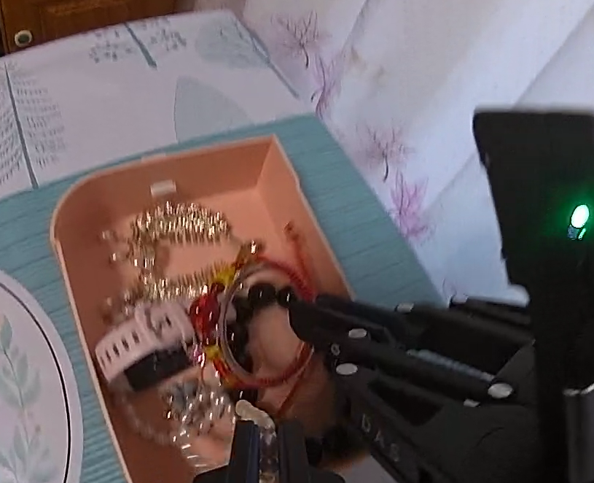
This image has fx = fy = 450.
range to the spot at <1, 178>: 25 centimetres
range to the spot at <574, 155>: 8 centimetres
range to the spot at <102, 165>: 28 centimetres
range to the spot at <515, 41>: 32 centimetres
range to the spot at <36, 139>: 27 centimetres
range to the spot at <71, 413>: 20 centimetres
